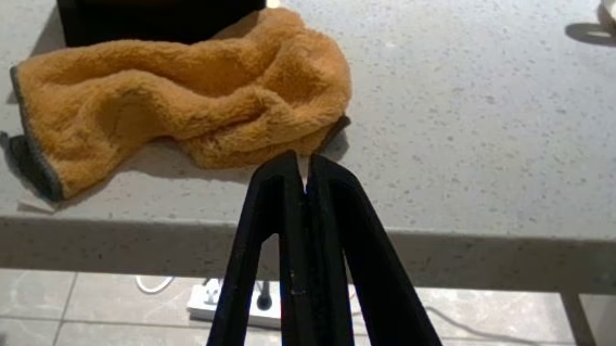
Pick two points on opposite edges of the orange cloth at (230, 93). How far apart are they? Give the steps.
Physical size: about 17.1 cm
Endpoints: (23, 132), (349, 71)
Size in pixels = sqrt((349 - 23)^2 + (132 - 71)^2) = 332 px
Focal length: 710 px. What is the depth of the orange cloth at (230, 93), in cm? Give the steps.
Distance = focal length * physical size / size in pixels = 710 * 17.1 / 332 = 36.6 cm
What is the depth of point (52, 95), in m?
0.352
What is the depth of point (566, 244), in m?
0.333
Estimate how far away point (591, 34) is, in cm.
47.7
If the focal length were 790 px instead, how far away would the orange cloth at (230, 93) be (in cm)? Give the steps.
Distance = focal length * physical size / size in pixels = 790 * 17.1 / 332 = 40.7 cm
